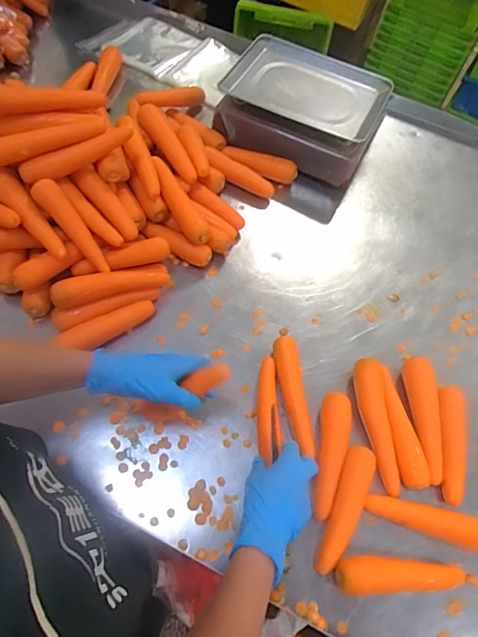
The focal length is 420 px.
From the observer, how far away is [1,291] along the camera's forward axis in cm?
69.9

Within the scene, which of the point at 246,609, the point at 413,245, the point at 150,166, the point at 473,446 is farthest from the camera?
the point at 413,245

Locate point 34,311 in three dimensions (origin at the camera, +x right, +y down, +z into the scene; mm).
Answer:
(-333, -11, 677)

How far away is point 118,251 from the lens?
70.5cm

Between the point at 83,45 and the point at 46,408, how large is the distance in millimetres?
944

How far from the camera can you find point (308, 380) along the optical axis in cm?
68.9

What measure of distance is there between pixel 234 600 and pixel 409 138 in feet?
3.36

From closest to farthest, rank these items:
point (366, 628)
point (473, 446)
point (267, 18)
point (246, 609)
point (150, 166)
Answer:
point (246, 609)
point (366, 628)
point (473, 446)
point (150, 166)
point (267, 18)

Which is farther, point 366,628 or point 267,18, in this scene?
point 267,18

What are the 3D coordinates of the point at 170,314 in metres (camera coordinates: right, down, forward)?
(-0.118, -0.007, 0.717)

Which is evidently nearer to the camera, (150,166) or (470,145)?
(150,166)

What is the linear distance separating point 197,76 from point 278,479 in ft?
3.14

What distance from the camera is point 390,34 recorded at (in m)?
1.80

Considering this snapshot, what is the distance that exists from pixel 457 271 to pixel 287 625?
73.9cm

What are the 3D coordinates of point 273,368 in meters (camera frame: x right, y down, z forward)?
(0.055, 0.080, 0.665)

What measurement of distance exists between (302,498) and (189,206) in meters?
0.51

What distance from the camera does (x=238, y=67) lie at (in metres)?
0.91

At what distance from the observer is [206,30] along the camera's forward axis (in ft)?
3.62

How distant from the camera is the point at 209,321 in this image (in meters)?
0.72

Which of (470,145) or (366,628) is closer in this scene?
(366,628)

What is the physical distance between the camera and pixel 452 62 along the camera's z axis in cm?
177.3

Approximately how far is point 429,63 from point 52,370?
206.6 centimetres

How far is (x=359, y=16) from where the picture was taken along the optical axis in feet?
6.16
